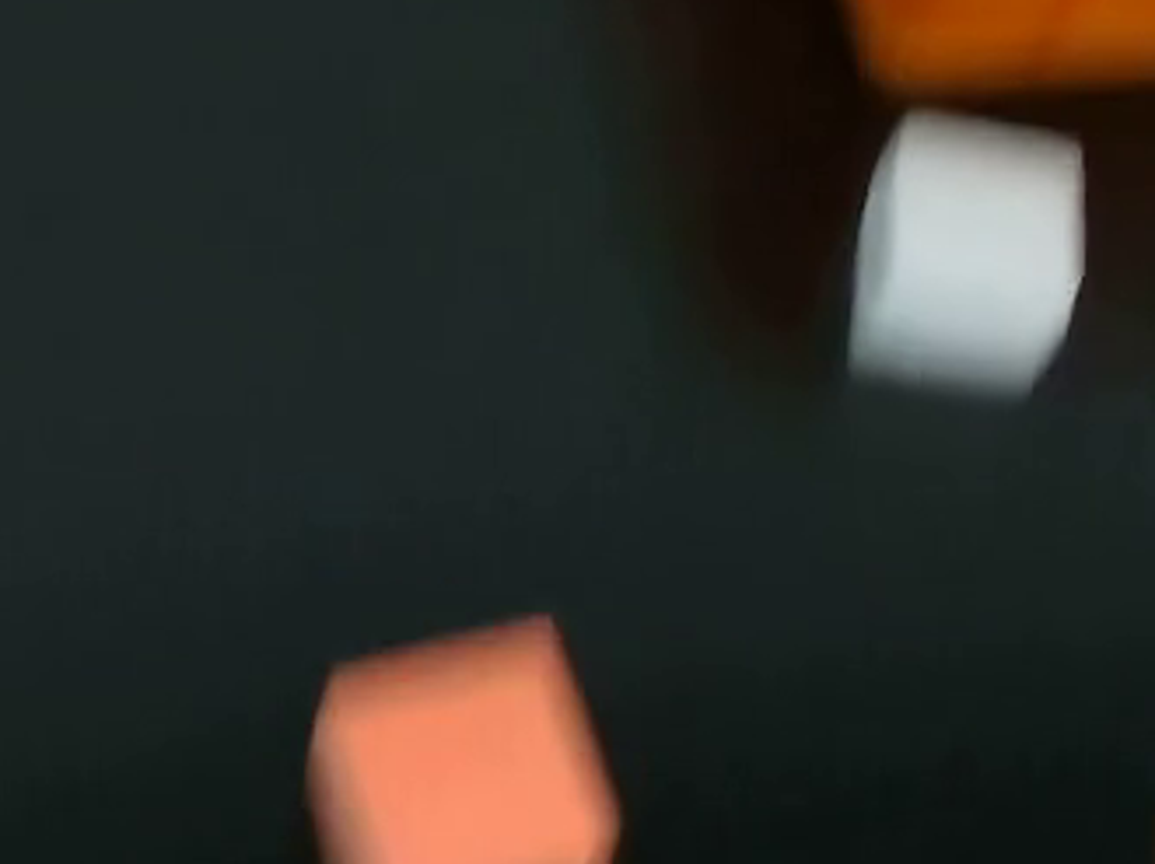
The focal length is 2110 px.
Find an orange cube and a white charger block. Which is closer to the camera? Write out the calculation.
Orange cube: pixel (463, 806), depth ~ 31.9 cm
White charger block: pixel (967, 250), depth ~ 39.9 cm
Depths: 31.9 < 39.9
Closer to the camera: orange cube
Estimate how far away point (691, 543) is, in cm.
38.3
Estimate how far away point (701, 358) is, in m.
0.402
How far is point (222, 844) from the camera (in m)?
0.345
